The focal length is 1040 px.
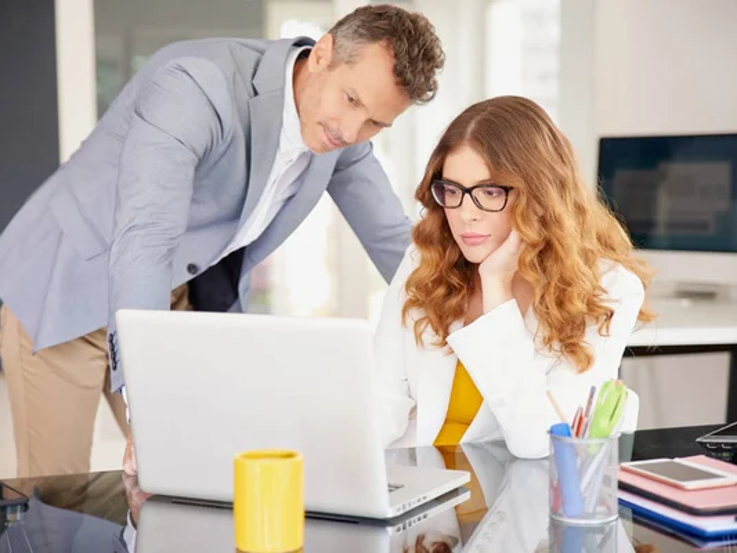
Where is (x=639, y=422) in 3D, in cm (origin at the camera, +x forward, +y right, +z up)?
(422, 109, -59)

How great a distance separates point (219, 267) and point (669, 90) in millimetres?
2280

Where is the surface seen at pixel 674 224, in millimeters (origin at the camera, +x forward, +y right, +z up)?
(3610, 1053, 179)

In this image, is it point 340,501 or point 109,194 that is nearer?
point 340,501

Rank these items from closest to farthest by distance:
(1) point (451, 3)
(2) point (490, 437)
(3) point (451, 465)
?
1. (3) point (451, 465)
2. (2) point (490, 437)
3. (1) point (451, 3)

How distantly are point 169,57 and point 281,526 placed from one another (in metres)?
1.38

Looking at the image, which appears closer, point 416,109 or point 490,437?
point 490,437

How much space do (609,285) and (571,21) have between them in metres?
2.68

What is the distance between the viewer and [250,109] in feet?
6.90

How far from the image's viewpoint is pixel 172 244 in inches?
72.5

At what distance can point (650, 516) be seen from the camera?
1.23 meters

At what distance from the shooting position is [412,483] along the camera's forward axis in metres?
1.34

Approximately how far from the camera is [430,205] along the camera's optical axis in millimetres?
2062

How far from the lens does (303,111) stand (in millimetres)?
2108

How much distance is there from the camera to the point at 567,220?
187cm

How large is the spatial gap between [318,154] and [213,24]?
2308mm

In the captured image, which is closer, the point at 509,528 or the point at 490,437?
the point at 509,528

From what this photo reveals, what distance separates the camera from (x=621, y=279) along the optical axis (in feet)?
6.20

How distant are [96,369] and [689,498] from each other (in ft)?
4.78

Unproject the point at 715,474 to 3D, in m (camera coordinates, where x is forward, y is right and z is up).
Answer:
(1.33, 0.44, -0.25)

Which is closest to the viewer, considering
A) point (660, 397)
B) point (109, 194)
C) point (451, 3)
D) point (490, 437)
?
point (490, 437)

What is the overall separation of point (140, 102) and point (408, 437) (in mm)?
816

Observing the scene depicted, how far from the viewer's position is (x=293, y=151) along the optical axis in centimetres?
216
